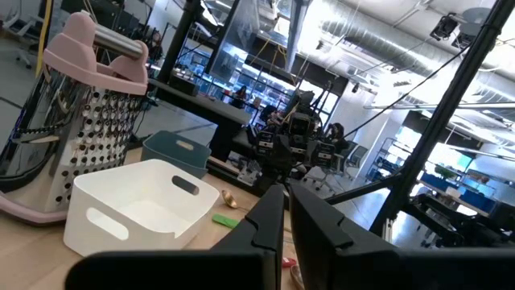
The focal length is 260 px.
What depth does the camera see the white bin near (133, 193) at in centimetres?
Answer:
Approx. 44.2 centimeters
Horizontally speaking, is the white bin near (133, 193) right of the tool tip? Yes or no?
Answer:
No
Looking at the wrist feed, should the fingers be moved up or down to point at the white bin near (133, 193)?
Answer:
Down
